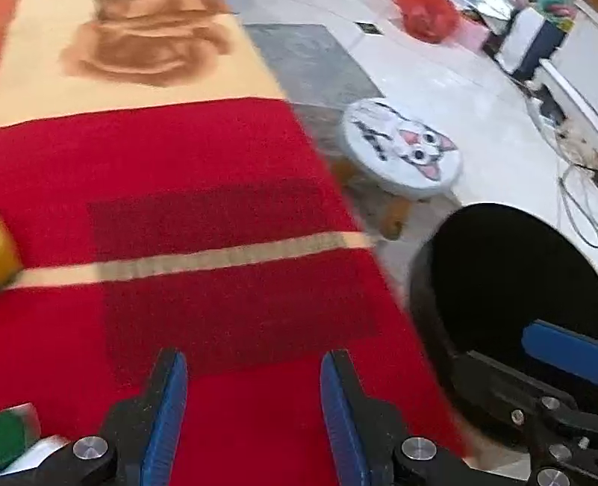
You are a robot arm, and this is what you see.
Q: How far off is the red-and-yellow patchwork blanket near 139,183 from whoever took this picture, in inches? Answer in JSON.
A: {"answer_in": 10.4}
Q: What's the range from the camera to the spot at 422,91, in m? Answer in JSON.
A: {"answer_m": 1.376}
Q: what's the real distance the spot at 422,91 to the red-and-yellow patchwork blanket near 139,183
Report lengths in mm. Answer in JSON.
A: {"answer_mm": 1295}
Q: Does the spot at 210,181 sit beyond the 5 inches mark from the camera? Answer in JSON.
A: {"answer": true}
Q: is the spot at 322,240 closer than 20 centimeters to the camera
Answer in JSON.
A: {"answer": false}
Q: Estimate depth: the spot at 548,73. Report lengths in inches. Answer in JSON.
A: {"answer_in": 59.2}
